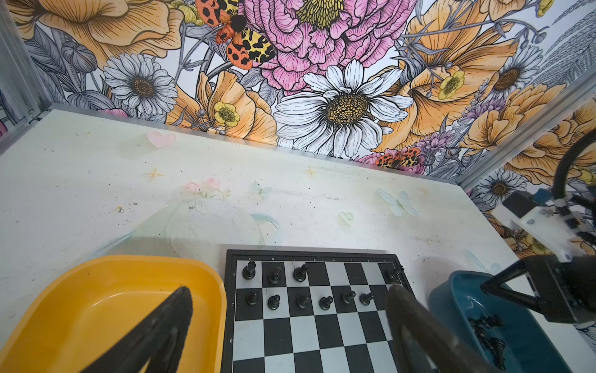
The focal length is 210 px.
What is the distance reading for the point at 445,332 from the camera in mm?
69

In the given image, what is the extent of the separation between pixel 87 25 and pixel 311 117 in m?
0.44

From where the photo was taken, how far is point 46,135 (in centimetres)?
36.0

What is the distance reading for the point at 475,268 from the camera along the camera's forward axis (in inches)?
19.15

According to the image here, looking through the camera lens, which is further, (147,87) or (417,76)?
(417,76)

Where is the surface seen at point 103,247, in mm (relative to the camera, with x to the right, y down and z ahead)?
(-252, 85, 282)

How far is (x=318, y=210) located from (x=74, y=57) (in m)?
0.54

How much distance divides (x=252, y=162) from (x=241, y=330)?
0.31 meters

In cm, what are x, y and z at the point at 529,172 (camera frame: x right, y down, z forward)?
(71.5, -2.1, 62.4)

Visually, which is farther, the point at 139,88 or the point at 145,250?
the point at 139,88

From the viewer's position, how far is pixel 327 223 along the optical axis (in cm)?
43.3

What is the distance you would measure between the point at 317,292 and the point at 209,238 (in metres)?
0.18

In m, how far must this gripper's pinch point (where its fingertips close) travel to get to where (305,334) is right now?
0.23

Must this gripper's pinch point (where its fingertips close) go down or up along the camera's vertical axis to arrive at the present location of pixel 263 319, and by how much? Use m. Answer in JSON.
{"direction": "down", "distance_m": 0.116}

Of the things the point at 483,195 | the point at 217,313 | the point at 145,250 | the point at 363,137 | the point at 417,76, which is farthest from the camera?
the point at 483,195

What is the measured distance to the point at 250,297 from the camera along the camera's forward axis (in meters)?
0.27

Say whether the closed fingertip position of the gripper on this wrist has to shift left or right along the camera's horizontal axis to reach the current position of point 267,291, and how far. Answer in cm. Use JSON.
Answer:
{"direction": "left", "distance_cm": 3.1}

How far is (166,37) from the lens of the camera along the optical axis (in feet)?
1.24

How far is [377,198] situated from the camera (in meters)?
0.54

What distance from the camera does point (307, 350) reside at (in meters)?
0.26

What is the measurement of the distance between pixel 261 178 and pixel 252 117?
0.15m

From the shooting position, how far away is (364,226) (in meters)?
0.46

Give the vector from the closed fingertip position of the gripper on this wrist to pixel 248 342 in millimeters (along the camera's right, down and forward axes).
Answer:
(-49, 129, 154)

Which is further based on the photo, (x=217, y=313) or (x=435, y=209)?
(x=435, y=209)

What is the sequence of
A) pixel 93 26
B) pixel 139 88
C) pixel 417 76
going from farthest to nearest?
pixel 417 76
pixel 139 88
pixel 93 26

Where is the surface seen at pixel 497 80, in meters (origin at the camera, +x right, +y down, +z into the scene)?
(0.510, -0.229, 0.513)
